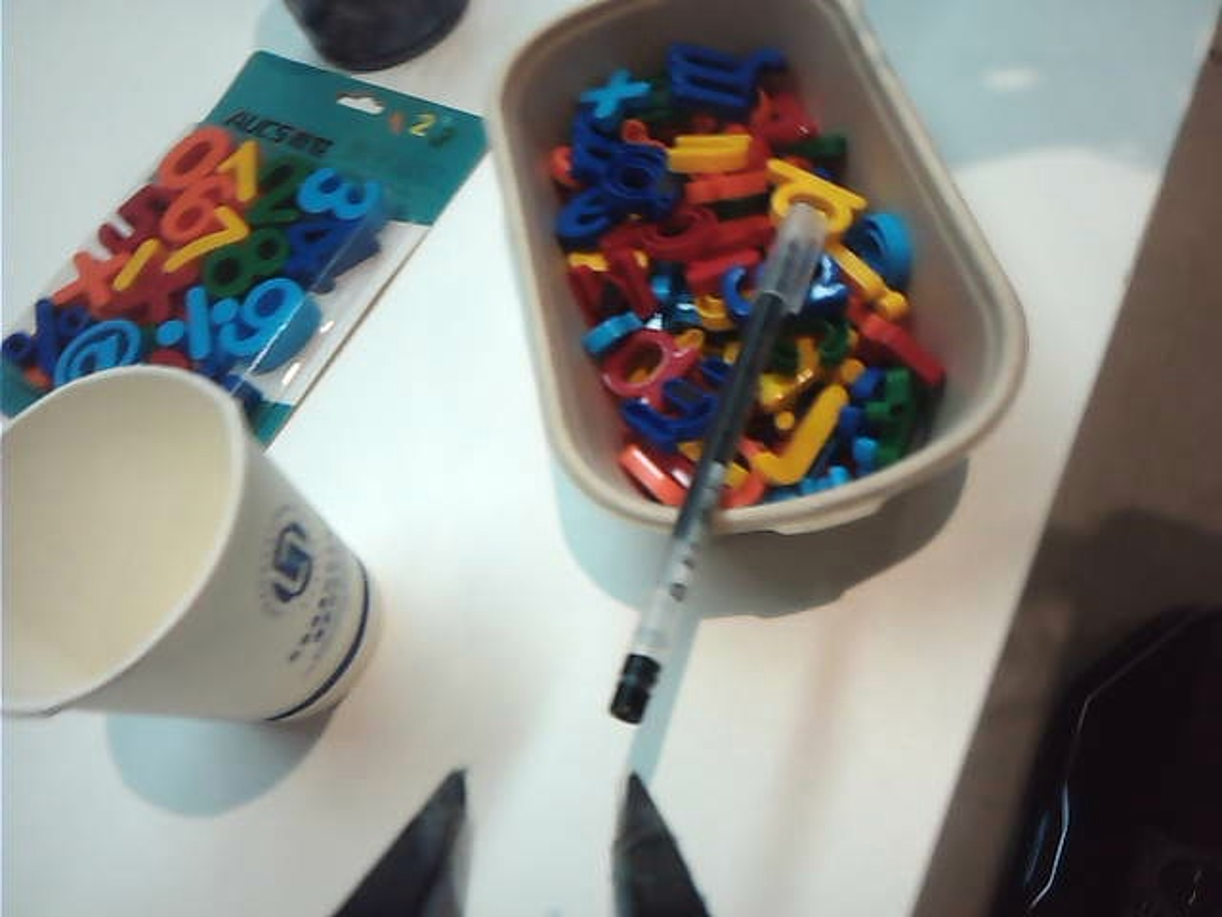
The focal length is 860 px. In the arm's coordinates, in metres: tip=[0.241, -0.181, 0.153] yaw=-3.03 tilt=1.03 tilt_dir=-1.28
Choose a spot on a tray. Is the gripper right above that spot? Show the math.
Tray: pixel (993, 316)
Spot straight below the gripper: (740, 877)
Gap right in the image ≈ 0.071 m
Gap up in the image ≈ 0.116 m
Image right, in the arm's axes = (cos(yaw), sin(yaw)) = (cos(-3.03), sin(-3.03)) = (-0.994, -0.111)
Image up, in the arm's axes = (-sin(yaw), cos(yaw)) = (0.111, -0.994)
Move = gap right × image right + gap up × image up = 0.071 × (-0.994, -0.111) + 0.116 × (0.111, -0.994) = (-0.058, -0.123) m
Goal = tip + move = (0.241, -0.181) + (-0.058, -0.123) = (0.183, -0.304) m
Distance to move = √((-0.058)² + (-0.123)²) = 0.136 m
Lined up (within 0.02 m)? 0.136 ≥ 0.02, so no
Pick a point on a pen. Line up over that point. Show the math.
Pen: pixel (720, 449)
Spot straight below the gripper: (740, 877)
Gap right in the image ≈ 0.009 m (measured parallel to the ground, though from here the point appears left of the landing spot)
Gap up in the image ≈ 0.081 m
Image right, in the arm's axes = (cos(yaw), sin(yaw)) = (cos(-3.03), sin(-3.03)) = (-0.994, -0.111)
Image up, in the arm's axes = (-sin(yaw), cos(yaw)) = (0.111, -0.994)
Move = gap right × image right + gap up × image up = 0.009 × (-0.994, -0.111) + 0.081 × (0.111, -0.994) = (0.000, -0.082) m
Goal = tip + move = (0.241, -0.181) + (0.000, -0.082) = (0.241, -0.263) m
Distance to move = √(0.000² + (-0.082)²) = 0.082 m
Lined up before the move (within 0.02 m)? 0.082 ≥ 0.02, so no
